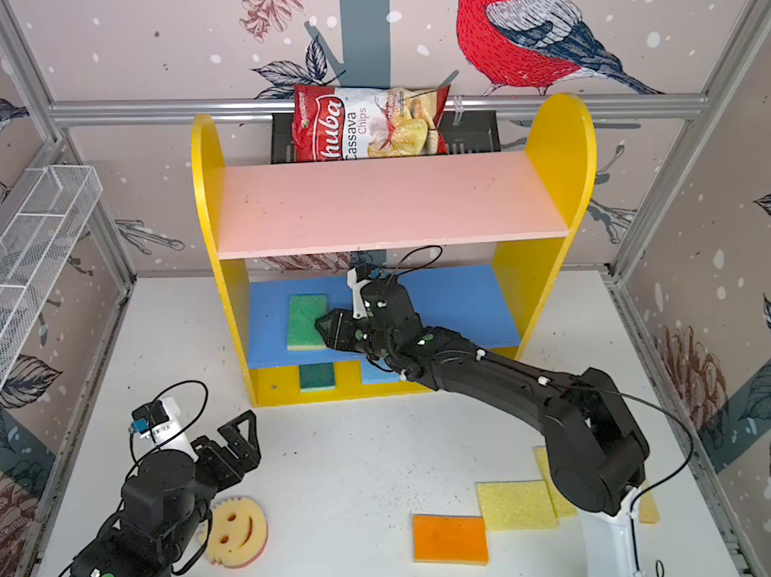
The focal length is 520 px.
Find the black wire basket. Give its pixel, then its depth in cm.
(467, 130), 95.0 cm
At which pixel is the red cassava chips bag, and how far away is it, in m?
(332, 124), 0.883 m
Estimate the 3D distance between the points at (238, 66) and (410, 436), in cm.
73.9
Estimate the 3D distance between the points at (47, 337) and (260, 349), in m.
0.418
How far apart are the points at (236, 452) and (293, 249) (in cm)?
27.6
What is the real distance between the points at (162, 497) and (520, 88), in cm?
89.5
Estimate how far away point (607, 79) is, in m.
0.935
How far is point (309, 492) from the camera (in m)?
0.902
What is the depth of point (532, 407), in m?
0.559
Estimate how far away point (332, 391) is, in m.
1.013
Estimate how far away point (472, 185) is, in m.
0.786
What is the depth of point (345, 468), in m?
0.921
